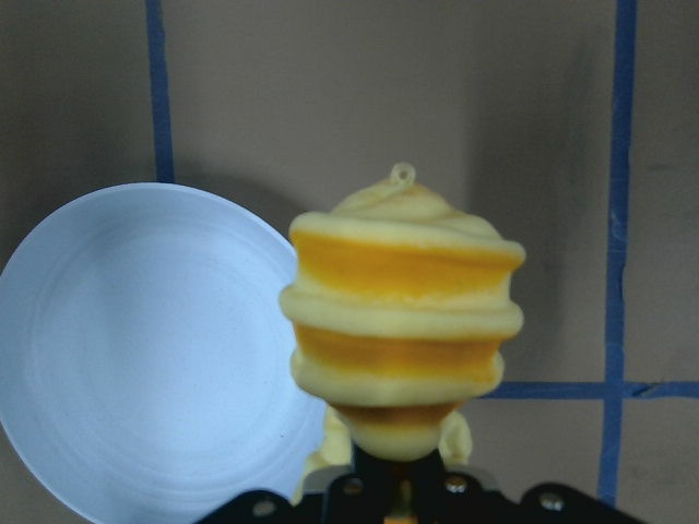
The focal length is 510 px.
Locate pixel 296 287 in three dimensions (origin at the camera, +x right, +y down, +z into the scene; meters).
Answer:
(-0.014, 0.007, 0.129)

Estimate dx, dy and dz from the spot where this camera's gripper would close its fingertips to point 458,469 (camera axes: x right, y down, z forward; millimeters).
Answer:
(14, -7, -37)

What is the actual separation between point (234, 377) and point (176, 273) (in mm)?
67

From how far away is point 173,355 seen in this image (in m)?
0.291

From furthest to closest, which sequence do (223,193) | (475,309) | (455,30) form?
(223,193) → (455,30) → (475,309)

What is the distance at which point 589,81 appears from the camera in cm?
25.8

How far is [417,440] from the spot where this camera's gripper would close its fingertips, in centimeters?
2.9

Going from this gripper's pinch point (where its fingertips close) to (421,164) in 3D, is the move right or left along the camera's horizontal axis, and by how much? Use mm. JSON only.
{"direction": "right", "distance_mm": 25}

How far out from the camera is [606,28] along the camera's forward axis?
0.832 ft

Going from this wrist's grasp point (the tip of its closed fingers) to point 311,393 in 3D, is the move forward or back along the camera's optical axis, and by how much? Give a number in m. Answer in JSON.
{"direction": "back", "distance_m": 0.030}

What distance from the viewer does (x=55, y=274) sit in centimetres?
28.2

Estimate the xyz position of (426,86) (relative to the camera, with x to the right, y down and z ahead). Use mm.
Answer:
(39, -91, 264)

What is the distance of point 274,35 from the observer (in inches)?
10.52

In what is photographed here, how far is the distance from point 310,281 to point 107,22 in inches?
9.16

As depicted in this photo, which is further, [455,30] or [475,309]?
[455,30]

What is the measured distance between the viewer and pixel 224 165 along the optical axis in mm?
278

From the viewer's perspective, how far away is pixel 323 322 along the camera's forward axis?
0.124 meters

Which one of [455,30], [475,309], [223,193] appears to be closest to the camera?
[475,309]

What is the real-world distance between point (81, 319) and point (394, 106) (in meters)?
0.214

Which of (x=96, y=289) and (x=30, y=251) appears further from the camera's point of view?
(x=96, y=289)

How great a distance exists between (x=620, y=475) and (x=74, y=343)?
1.053ft

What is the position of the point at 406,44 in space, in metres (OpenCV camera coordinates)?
(0.028, -0.113, 0.262)

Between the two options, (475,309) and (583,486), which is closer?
(475,309)

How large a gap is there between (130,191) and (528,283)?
0.213 metres

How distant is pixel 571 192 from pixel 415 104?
0.308 ft

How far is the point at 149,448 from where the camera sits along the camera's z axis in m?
0.300

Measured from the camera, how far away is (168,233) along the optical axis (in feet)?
0.917
